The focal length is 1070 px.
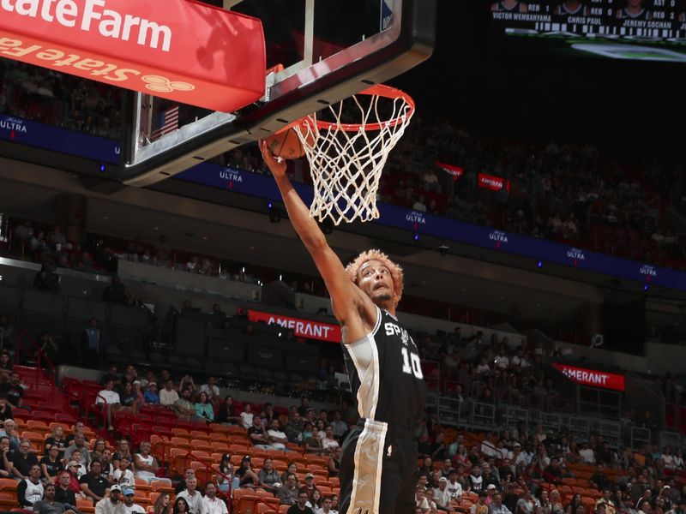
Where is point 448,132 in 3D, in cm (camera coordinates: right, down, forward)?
(269, -320, 2750)

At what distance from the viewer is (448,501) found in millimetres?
14195

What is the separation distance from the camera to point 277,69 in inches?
195

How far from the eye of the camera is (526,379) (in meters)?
22.5

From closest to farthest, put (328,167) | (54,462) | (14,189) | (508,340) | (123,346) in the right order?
(328,167), (54,462), (123,346), (14,189), (508,340)

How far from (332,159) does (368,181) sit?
22 centimetres

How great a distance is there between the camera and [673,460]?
68.1ft

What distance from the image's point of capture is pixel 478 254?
960 inches

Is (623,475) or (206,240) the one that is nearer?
(623,475)

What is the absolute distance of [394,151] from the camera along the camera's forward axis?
24.1m

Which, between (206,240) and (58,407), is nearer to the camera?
(58,407)

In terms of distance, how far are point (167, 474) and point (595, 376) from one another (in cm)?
1444

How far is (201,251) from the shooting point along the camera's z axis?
2473cm

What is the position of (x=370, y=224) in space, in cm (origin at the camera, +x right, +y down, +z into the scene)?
(59, -70, 2277)

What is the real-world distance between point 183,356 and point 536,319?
13.0 meters

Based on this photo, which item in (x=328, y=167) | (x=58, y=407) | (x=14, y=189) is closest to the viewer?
(x=328, y=167)

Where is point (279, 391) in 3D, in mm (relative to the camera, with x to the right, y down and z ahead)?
(-1128, 2369, 18938)

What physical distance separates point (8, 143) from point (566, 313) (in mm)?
15536

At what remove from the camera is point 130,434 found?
1359 cm

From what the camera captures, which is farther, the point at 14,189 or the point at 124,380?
the point at 14,189

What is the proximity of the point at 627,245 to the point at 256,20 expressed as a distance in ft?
73.2

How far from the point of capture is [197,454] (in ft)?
43.8

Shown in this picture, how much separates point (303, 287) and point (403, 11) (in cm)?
2076
